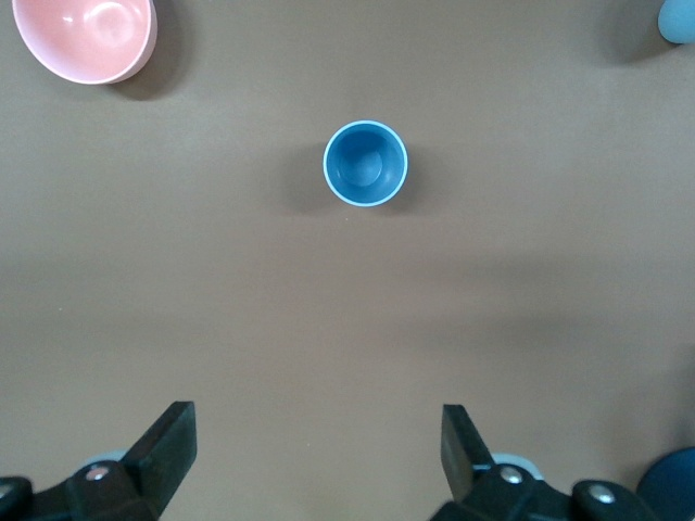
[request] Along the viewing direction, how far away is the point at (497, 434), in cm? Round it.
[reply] About 57cm
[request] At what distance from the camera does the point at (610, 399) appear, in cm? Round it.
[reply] About 55cm
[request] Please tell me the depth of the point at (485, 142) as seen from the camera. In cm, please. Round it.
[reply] About 49cm
